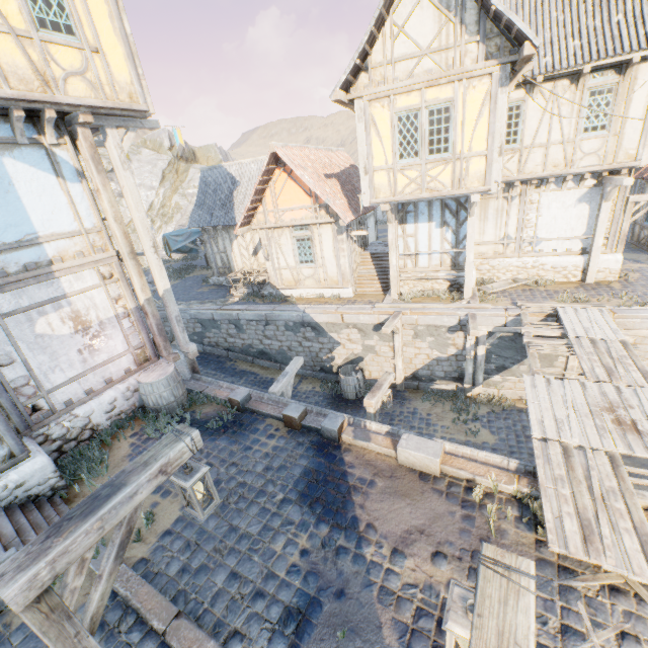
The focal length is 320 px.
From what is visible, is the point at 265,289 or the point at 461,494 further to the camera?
the point at 265,289

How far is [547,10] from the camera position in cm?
1052

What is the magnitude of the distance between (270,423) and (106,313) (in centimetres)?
480

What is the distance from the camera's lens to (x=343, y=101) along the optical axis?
947cm

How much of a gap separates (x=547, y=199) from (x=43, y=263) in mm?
15586

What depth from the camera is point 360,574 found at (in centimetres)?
447

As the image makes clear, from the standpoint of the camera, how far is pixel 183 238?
781 inches

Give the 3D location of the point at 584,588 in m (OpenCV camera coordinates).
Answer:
(3.22, 3.27, 4.00)

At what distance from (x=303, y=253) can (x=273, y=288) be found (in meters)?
2.45

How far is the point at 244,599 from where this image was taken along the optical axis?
4.38m

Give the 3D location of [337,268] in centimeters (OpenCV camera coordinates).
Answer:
(60, -243, 1425)

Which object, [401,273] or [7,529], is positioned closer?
[7,529]

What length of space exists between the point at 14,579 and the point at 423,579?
14.4 feet

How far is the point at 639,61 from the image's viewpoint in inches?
375

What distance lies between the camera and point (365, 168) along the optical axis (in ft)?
34.1

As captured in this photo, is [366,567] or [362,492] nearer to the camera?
[366,567]

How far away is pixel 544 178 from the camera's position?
1188 centimetres

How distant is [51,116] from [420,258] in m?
11.5

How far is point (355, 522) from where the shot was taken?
5.14 metres

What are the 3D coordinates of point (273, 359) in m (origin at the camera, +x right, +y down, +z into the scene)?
(-2.36, 1.69, 15.25)

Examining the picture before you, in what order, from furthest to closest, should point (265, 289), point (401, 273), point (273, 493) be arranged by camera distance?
point (265, 289) → point (401, 273) → point (273, 493)

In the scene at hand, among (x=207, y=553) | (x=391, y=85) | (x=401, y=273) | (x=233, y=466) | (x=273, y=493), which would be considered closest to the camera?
(x=207, y=553)

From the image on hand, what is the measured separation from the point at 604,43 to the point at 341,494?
1436 cm
